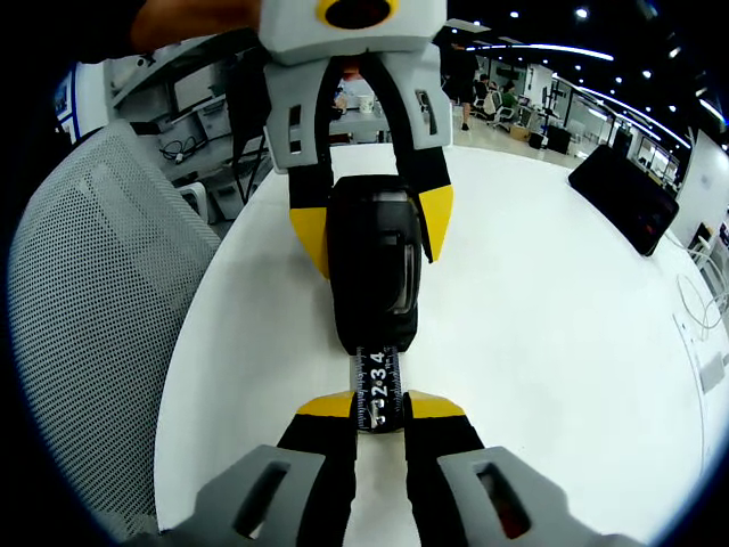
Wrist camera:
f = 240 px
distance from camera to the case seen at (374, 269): 10.3 centimetres
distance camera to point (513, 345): 13.9 centimetres
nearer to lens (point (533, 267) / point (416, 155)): point (416, 155)
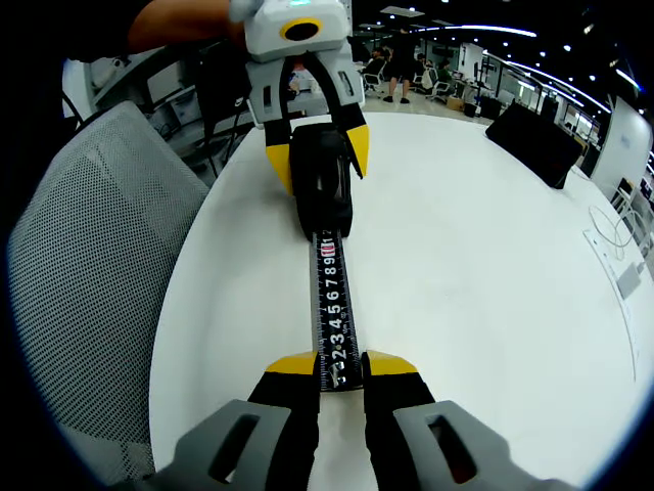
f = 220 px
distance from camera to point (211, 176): 121.7 centimetres
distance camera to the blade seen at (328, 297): 14.2 centimetres
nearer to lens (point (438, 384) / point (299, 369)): point (299, 369)
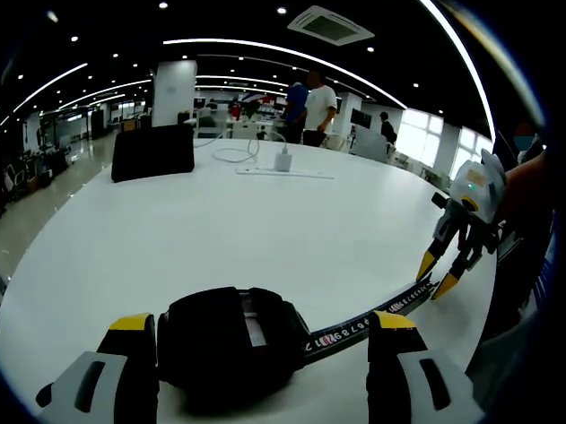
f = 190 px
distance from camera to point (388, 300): 17.7 centimetres
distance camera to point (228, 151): 67.6 centimetres
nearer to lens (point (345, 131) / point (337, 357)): point (337, 357)
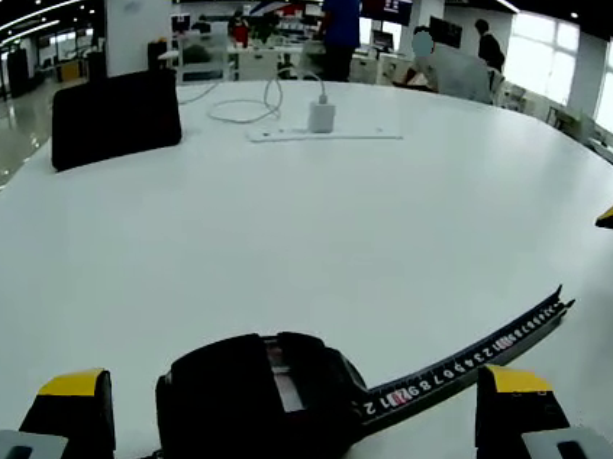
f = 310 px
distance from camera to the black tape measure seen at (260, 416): 8.1 centimetres
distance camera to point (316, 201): 34.3 centimetres
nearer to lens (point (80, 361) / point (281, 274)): point (80, 361)
